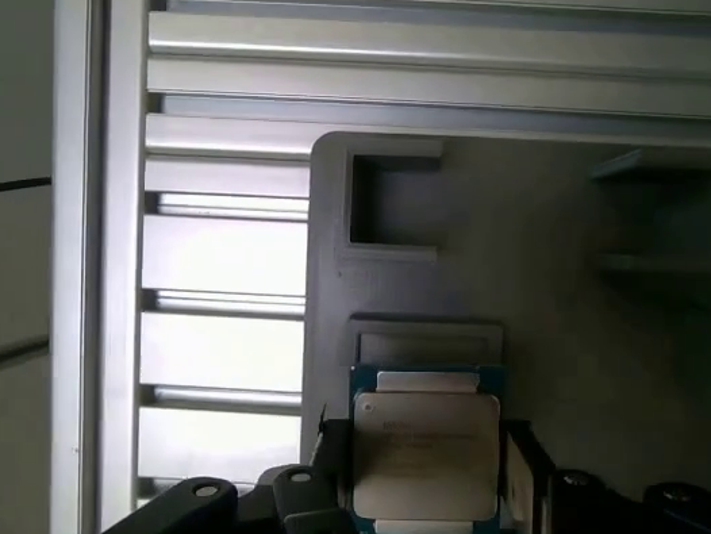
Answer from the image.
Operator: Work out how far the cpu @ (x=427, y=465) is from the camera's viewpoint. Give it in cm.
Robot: Approx. 15.3 centimetres
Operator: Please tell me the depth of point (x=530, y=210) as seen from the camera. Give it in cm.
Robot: Approx. 20.3 centimetres
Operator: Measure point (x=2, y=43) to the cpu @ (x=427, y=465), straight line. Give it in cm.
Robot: Approx. 126.8 centimetres
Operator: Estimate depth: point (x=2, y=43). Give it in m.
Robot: Approx. 1.080 metres
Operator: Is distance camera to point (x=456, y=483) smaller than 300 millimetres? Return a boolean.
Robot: True
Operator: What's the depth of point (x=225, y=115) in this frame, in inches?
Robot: Approx. 8.5 inches
